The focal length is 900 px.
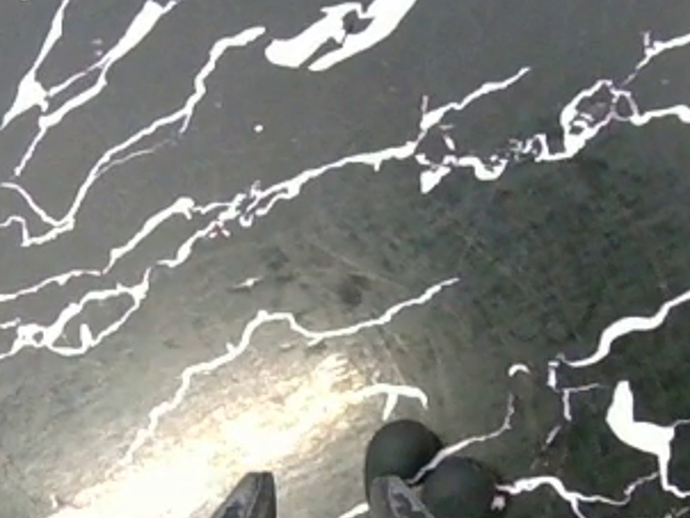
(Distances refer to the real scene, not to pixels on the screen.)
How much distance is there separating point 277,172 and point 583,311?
2.87 inches

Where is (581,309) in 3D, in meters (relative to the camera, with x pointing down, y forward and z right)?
(0.010, 0.181, 0.048)

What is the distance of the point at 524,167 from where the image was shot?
0.631 feet

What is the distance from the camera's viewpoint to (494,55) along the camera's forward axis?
0.660 ft

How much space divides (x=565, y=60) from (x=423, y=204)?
0.043 meters

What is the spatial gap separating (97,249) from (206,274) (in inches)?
1.09

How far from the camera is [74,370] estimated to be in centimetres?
19.8

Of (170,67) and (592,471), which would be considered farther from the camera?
(170,67)

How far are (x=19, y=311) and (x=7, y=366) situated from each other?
0.013 metres

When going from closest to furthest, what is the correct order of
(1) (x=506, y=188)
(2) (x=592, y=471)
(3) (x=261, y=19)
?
(2) (x=592, y=471) → (1) (x=506, y=188) → (3) (x=261, y=19)

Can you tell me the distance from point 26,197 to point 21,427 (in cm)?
5.5

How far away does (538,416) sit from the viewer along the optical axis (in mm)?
176

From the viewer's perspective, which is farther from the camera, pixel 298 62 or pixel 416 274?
pixel 298 62

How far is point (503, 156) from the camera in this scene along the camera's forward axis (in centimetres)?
19.4

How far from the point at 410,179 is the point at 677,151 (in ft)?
0.179

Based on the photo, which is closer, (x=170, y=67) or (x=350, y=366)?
(x=350, y=366)

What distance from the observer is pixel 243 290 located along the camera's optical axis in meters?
0.196

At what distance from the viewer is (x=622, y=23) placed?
7.80 inches

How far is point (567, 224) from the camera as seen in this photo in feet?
0.614

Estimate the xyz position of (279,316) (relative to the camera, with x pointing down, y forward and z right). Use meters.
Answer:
(0.013, 0.193, -0.014)

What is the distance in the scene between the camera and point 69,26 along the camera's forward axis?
0.225 metres

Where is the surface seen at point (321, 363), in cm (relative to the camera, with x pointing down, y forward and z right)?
(2.2, 18.8, -0.5)

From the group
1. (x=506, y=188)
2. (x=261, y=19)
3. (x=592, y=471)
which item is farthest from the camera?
(x=261, y=19)
